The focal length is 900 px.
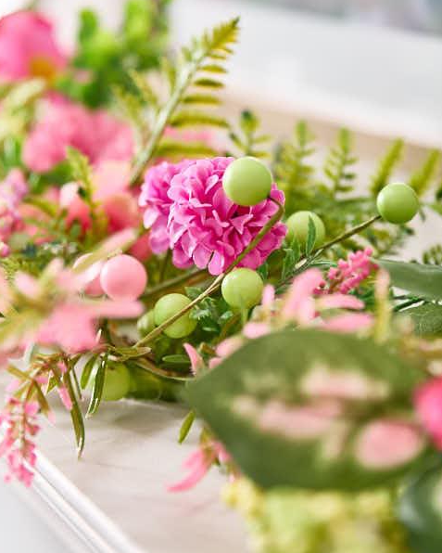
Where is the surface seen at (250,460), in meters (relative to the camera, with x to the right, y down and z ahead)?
(0.01, 0.06, 0.28)

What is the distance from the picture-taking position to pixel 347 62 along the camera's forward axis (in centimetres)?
87

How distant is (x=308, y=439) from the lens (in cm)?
27

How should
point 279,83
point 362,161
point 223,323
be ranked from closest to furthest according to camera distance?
point 223,323 < point 362,161 < point 279,83

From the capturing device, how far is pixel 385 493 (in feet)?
0.96

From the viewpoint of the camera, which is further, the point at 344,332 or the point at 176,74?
the point at 176,74

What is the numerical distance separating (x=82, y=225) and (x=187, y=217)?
14 cm

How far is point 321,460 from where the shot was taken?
0.27 meters

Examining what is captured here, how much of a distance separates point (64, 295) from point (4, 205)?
0.25 metres

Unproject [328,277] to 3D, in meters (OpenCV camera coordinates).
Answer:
(0.05, 0.00, 0.43)

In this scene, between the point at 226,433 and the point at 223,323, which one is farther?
the point at 223,323

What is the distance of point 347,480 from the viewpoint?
0.27 meters

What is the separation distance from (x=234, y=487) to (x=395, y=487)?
6 centimetres

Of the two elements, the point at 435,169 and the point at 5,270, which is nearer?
the point at 5,270

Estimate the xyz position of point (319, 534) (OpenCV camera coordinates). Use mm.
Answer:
(29, 77, 269)

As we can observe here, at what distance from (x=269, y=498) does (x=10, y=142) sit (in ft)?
1.80

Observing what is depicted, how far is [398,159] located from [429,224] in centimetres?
17

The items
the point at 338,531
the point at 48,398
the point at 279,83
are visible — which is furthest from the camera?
the point at 279,83

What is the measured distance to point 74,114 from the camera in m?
0.79

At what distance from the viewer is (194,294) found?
1.42ft

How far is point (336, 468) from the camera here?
0.89 feet

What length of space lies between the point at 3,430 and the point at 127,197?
0.17 metres

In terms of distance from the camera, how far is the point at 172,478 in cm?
42
